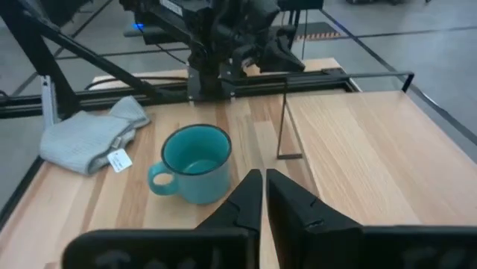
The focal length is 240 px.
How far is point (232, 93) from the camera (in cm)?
63.1
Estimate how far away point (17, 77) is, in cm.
258.0
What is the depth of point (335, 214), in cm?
6.6
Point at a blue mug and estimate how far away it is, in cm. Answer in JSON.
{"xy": [196, 152], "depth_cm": 45.5}
